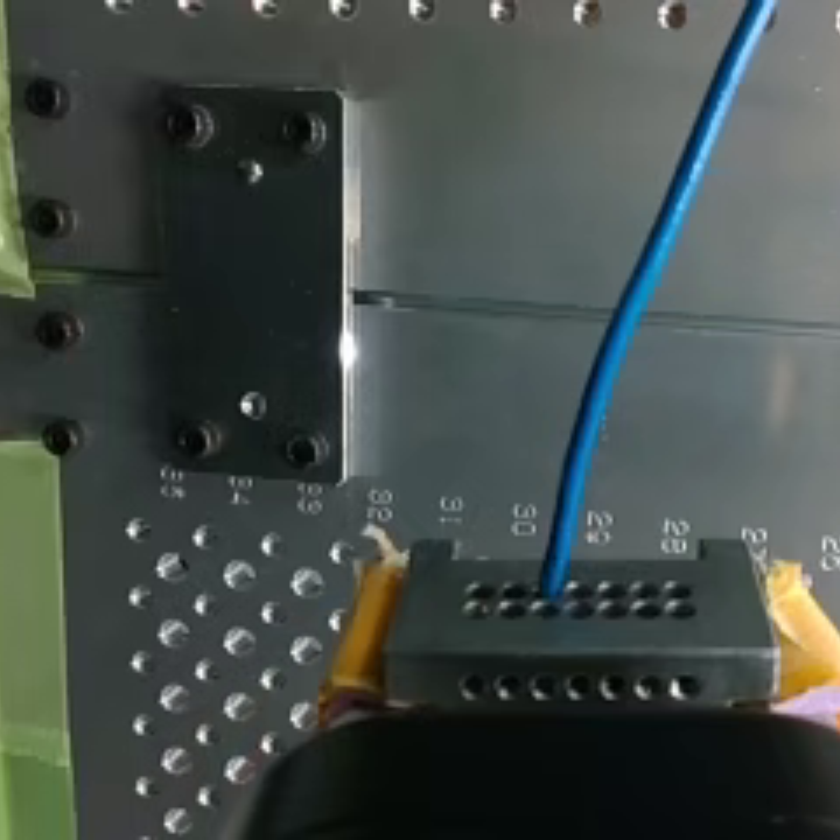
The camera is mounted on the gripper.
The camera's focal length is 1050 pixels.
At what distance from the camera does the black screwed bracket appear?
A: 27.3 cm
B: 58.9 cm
A
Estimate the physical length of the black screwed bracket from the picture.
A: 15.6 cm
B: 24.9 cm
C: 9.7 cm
C
